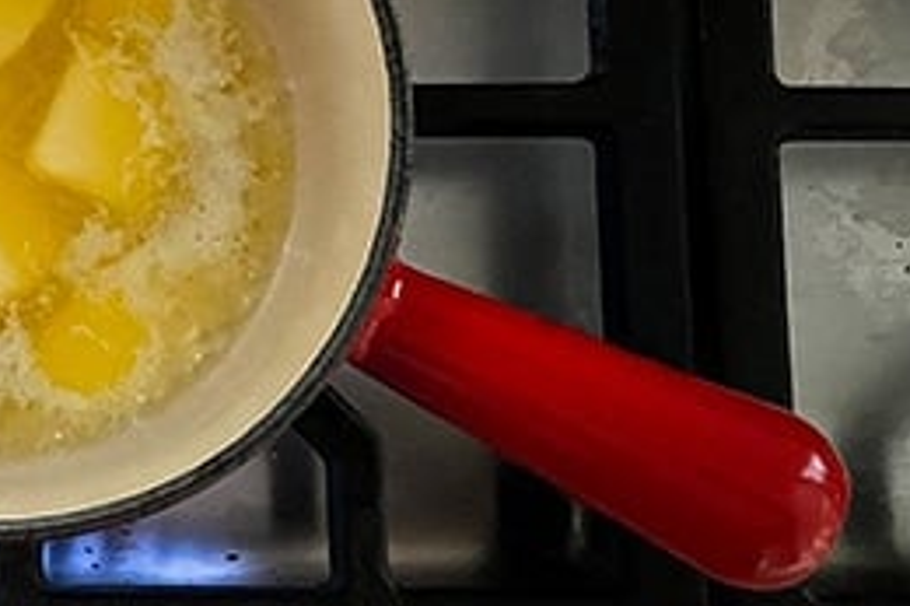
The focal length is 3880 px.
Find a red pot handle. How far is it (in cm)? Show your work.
Pixel: (617, 432)
Edges: (372, 310), (834, 537)
Size in the image = √((834 - 372)² + (537 - 310)²) = 515 px
Real size ≈ 10.4 cm
Depth = focal length · real size / size in the image = 3880 · 10.4 / 515 = 78.4 cm
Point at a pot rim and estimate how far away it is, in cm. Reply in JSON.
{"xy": [264, 415], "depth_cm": 78.5}
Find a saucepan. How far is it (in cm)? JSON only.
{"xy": [337, 197], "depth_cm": 81.3}
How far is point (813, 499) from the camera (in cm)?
78.1
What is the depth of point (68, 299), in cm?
82.8
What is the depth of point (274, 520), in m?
0.911
